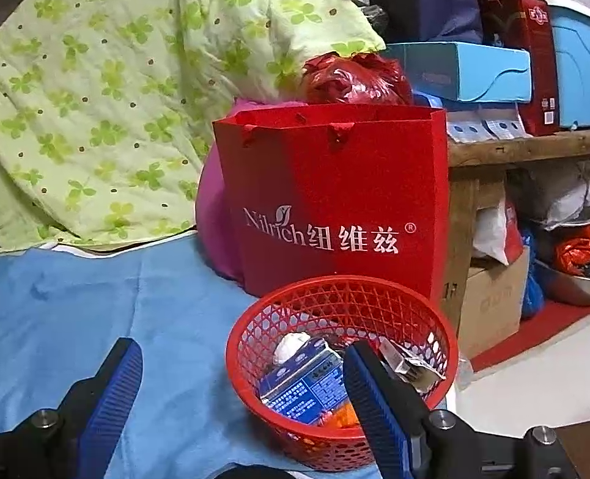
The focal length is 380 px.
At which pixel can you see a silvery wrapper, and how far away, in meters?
[414,366], 0.325 meters

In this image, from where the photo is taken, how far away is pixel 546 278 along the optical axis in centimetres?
109.2

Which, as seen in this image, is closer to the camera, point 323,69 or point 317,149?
point 317,149

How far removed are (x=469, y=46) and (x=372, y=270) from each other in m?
0.449

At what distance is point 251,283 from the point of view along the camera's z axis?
68.5 cm

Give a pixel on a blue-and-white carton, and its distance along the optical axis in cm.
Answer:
[304, 390], 34.2 cm

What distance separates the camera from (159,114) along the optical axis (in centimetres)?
117.2

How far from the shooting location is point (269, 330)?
449mm

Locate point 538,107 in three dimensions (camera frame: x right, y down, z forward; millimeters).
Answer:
(552, -285, 666)

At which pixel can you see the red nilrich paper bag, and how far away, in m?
(331, 204), 0.473 m

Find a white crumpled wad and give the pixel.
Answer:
(290, 349)

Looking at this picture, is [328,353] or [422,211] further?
[422,211]

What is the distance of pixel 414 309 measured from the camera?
43.3cm

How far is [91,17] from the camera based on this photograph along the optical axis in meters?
1.006

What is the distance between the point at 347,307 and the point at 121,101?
3.533 ft

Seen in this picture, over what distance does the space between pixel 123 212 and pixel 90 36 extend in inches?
25.87

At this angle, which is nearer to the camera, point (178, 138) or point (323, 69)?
point (323, 69)

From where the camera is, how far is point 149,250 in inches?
38.34

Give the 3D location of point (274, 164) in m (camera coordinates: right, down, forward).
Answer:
(-0.025, -0.098, 0.480)

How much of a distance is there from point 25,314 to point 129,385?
2.777 feet

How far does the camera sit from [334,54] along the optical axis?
66.6cm

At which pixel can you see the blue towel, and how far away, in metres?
[87,320], 0.670 metres
